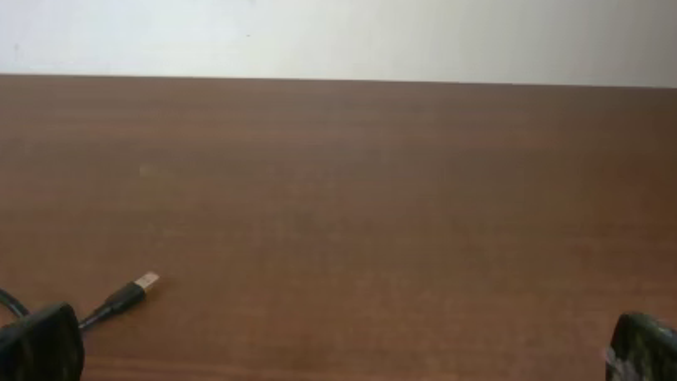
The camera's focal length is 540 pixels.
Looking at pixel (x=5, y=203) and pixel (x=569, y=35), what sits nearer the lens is pixel (x=5, y=203).
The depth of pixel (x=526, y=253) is 37.3 centimeters.
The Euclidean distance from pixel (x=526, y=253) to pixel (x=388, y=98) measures 26.1 centimeters.
